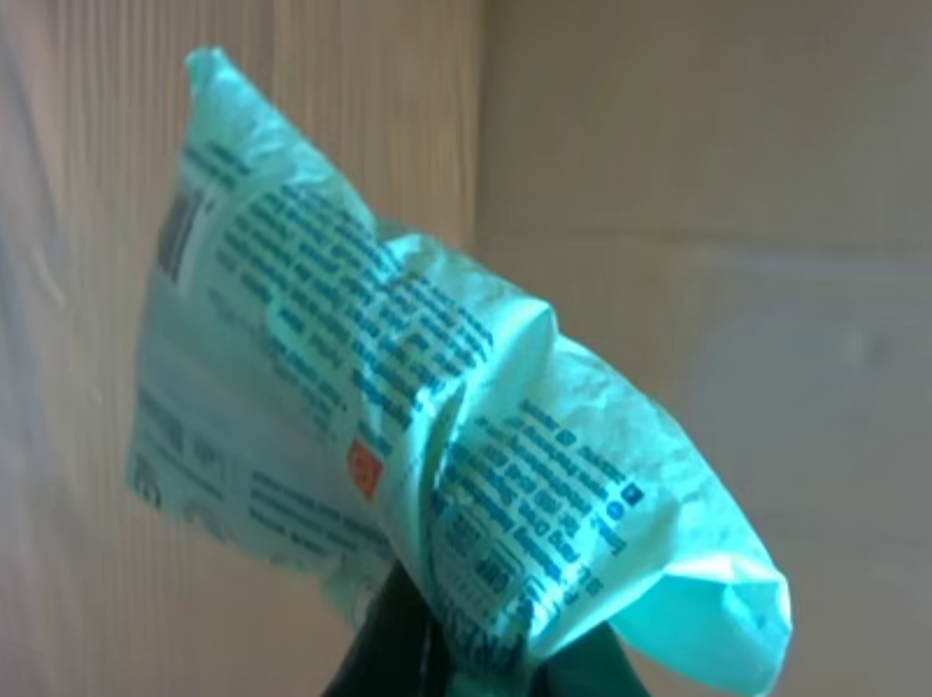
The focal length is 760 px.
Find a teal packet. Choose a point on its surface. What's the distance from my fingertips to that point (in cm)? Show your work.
Where the fingertips would meet: pixel (484, 582), depth ≈ 9.5 cm
Teal packet: pixel (382, 421), depth ≈ 8.7 cm
Forward = object depth - fingertip depth = 8.7 - 9.5 = -0.8 cm
Right of the fingertips ≈ -1.2 cm
Down from the fingertips ≈ -2.1 cm
Straight-line distance = √(forward² + right² + down²) = √((-0.8)² + (-1.2)² + (-2.1)²) = 2.5 cm
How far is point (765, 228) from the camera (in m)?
0.398
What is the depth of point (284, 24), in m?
0.330
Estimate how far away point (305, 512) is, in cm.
10.0
